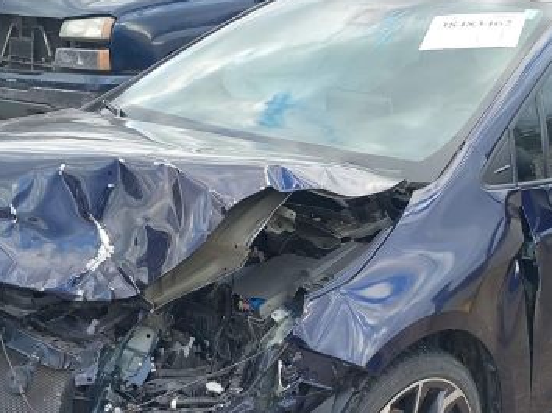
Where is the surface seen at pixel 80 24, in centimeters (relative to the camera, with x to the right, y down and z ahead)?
(-123, -115, 662)

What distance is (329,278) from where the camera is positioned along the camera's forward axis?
2.67 meters

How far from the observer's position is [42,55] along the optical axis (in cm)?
683

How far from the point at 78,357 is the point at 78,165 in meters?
0.54

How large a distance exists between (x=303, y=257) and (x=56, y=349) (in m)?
0.72

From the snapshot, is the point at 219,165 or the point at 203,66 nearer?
the point at 219,165

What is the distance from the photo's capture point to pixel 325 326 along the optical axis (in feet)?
8.29

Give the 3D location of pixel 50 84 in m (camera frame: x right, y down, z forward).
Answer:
(-1.40, -0.75, 6.51)

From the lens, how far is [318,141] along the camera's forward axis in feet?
10.8

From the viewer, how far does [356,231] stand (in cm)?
286

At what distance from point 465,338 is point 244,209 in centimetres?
76

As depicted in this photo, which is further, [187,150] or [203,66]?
[203,66]

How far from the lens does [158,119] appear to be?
3.73 metres

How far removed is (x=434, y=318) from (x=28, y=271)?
3.49 ft

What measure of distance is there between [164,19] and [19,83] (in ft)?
3.33

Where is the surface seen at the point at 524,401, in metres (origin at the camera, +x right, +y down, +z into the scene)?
(0.78, 0.61, 3.13)

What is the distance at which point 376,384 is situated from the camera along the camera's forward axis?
8.70 ft

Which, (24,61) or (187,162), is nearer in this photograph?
(187,162)

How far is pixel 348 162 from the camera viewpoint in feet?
10.3

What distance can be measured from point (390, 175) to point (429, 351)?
539 millimetres

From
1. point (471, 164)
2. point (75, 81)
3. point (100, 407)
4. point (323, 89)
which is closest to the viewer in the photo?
point (100, 407)

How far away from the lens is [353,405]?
2.60 meters

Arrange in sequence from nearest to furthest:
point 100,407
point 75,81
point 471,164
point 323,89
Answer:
1. point 100,407
2. point 471,164
3. point 323,89
4. point 75,81
